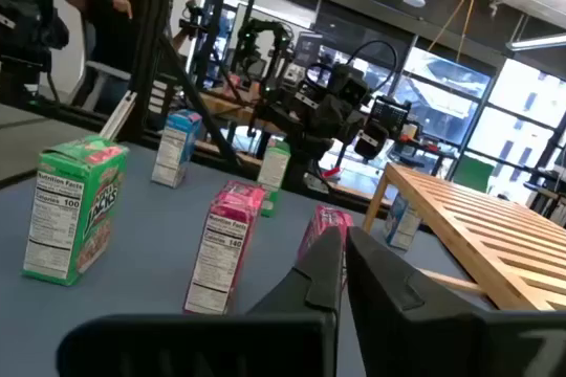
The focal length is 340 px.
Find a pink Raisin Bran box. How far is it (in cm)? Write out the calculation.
Location: (232, 216)
Edge pixels: (200, 242), (243, 255)
Size in pixels = √((243 − 200)² + (255 − 242)²) = 45 px
Actual size ≈ 3.9 cm
Distance from the camera = focal length × actual size ÷ size in pixels = 340 × 3.9 ÷ 45 = 29.5 cm
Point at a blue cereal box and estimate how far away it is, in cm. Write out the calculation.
Location: (183, 122)
Edge pixels: (163, 183), (188, 110)
Size in pixels = √((188 − 163)² + (183 − 110)²) = 77 px
Actual size ≈ 12.9 cm
Distance from the camera = focal length × actual size ÷ size in pixels = 340 × 12.9 ÷ 77 = 57.0 cm
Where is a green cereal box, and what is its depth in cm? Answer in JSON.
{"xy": [83, 165], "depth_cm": 27.2}
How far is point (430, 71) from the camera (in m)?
4.318
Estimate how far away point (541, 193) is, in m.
3.405
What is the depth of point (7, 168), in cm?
47.4
